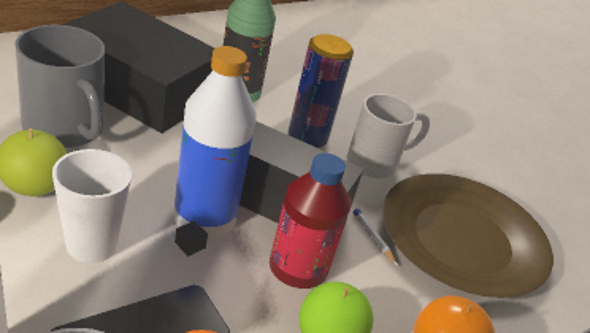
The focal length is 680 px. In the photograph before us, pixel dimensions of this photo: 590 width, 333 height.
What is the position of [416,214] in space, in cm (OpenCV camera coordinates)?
(14.1, 5.6, 79.0)

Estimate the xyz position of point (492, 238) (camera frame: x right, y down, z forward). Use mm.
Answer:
(229, 84, 786)

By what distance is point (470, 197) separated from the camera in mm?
830

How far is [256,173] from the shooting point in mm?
716

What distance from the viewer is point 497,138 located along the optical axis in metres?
0.97

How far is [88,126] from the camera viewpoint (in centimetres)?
76.6

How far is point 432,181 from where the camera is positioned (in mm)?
833

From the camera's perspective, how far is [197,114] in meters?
0.62

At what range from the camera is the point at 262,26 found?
844 mm

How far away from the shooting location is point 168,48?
845 mm

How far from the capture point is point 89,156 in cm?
63.1
